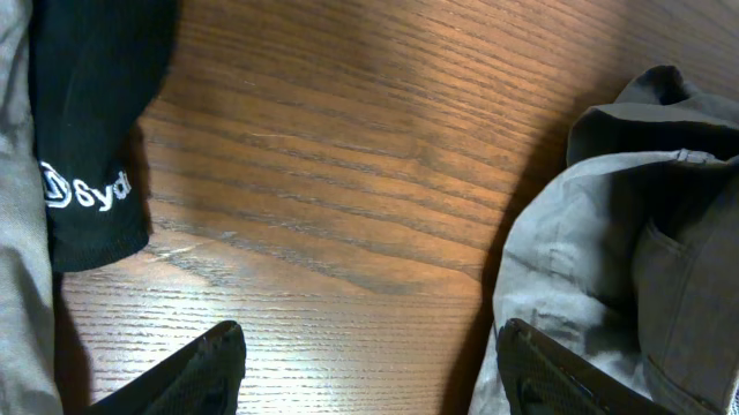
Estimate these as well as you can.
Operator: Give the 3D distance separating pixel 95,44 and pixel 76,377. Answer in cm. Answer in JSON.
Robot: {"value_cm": 12.9}
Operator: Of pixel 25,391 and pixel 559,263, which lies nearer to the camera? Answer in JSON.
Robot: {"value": "pixel 25,391"}
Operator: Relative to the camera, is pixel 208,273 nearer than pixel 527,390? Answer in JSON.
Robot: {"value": false}
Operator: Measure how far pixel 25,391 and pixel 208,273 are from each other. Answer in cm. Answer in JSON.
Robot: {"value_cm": 6.7}
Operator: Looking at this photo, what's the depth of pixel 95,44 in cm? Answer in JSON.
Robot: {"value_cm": 12.7}
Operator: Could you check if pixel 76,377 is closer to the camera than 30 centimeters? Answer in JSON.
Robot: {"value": true}
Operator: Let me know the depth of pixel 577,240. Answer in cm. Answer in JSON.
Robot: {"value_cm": 20.8}
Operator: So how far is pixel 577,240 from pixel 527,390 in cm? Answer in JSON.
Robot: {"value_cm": 14.9}
